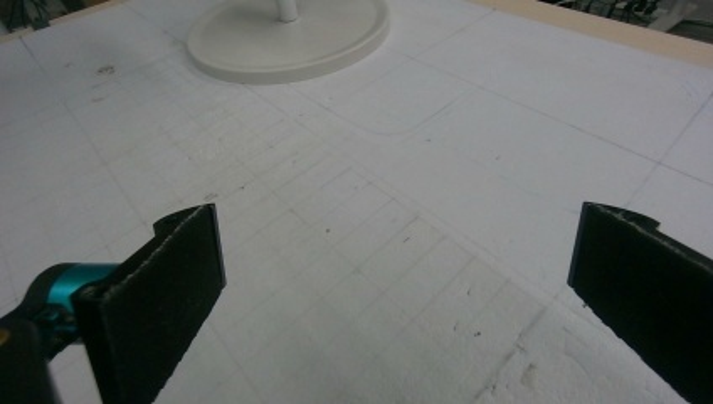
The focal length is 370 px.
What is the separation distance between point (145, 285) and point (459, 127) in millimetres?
234

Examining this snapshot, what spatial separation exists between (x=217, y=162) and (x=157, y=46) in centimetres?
22.4

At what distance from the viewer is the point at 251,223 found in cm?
21.7

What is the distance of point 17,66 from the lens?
1.266 feet

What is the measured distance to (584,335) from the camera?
0.521 feet

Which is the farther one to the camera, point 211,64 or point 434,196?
point 211,64

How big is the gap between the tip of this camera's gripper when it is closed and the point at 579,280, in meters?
0.053

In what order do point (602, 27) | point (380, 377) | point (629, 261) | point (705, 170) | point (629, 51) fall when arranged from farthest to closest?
point (602, 27) > point (629, 51) > point (705, 170) > point (380, 377) > point (629, 261)

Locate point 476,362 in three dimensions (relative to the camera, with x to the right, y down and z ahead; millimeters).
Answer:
(51, 69, 156)

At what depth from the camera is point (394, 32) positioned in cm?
36.2

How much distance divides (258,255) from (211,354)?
5.5cm

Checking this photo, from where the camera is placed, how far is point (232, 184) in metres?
0.240

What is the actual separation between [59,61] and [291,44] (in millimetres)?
258

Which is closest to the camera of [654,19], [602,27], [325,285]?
[325,285]

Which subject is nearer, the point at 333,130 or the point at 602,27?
the point at 333,130

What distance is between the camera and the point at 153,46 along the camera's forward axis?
0.389 metres

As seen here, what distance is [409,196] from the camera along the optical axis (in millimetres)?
220

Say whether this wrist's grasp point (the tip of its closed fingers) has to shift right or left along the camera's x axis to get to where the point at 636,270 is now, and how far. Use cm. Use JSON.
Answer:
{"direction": "right", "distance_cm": 4.4}

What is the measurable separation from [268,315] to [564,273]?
14.7 cm

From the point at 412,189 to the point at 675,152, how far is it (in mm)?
166

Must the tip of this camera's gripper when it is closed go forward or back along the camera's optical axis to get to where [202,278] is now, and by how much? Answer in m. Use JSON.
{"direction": "back", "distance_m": 0.033}

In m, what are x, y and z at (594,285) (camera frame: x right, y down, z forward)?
(0.050, 0.018, 0.076)

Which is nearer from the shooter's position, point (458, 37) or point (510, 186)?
point (510, 186)

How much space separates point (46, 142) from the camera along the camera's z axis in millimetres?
290

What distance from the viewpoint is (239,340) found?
17.1 cm

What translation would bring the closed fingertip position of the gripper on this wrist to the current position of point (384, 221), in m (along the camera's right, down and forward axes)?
(0.007, 0.005, 0.097)

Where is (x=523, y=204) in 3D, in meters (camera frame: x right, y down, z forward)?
(0.096, 0.002, 0.209)
